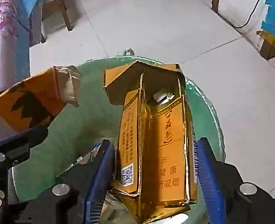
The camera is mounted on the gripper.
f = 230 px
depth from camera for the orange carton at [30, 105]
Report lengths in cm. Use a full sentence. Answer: The orange carton at [30, 105] is at a depth of 17cm.
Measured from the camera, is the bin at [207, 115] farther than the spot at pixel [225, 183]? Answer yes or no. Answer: yes
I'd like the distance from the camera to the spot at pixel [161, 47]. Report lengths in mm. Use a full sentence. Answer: From where the picture was taken, the spot at pixel [161, 47] is about 1398mm away.
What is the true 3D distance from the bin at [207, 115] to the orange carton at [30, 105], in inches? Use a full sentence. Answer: The distance from the bin at [207, 115] to the orange carton at [30, 105] is 8in.
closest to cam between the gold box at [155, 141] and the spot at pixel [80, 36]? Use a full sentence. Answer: Of the gold box at [155, 141] and the spot at pixel [80, 36], the lower depth value goes to the gold box at [155, 141].
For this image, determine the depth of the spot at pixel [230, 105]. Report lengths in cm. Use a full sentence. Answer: Relative to the camera, the spot at pixel [230, 105] sits at a depth of 114cm.
